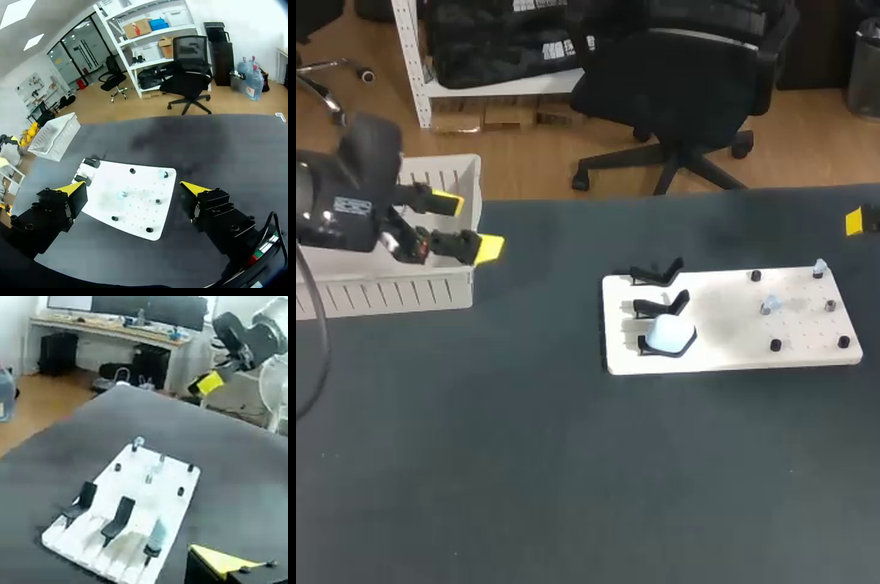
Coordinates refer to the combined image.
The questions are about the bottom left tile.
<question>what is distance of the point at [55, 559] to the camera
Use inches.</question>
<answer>Roughly 12.2 inches.</answer>
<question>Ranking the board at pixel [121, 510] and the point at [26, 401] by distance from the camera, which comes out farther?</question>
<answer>The more distant is the point at [26, 401].</answer>
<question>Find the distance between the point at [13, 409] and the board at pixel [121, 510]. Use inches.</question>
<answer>I get 85.0 inches.</answer>
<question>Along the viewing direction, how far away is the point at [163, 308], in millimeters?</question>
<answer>Approximately 2380 millimeters.</answer>
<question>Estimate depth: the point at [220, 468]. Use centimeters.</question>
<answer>It's about 57.1 centimeters away.</answer>
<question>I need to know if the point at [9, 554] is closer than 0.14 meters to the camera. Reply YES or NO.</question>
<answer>NO</answer>
